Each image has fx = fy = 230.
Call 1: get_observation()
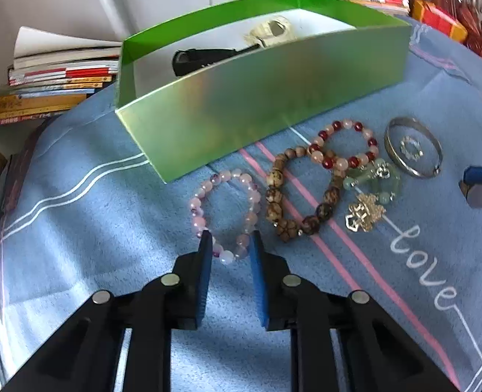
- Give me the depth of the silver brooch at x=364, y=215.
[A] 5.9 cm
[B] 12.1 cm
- B
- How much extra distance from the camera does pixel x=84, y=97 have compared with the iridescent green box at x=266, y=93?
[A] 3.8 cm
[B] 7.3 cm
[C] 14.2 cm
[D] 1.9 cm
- C
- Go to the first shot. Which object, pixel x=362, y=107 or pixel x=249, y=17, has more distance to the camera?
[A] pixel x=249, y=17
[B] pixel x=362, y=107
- A
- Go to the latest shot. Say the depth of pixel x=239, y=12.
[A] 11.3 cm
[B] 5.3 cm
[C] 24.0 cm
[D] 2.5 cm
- C
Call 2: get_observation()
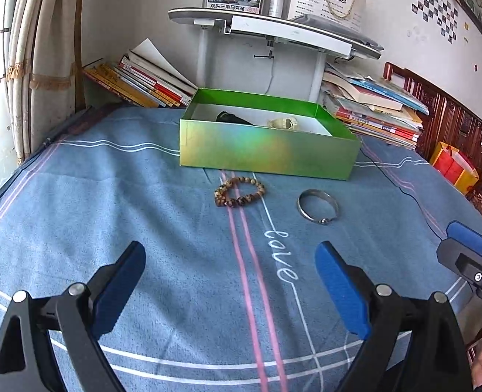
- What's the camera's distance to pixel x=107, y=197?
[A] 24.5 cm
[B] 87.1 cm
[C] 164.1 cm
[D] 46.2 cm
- A
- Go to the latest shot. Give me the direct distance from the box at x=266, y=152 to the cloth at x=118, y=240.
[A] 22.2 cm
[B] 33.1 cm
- A
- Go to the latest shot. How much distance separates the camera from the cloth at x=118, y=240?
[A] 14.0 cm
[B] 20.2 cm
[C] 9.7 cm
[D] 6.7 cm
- B
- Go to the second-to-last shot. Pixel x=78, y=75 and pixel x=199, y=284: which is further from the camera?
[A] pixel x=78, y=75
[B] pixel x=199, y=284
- A
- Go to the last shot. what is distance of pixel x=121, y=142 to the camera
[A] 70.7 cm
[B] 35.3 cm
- B
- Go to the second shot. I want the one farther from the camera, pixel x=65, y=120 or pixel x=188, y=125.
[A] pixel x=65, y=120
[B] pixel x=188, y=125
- A
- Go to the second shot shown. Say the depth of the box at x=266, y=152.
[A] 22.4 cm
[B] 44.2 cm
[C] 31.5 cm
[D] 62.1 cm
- C
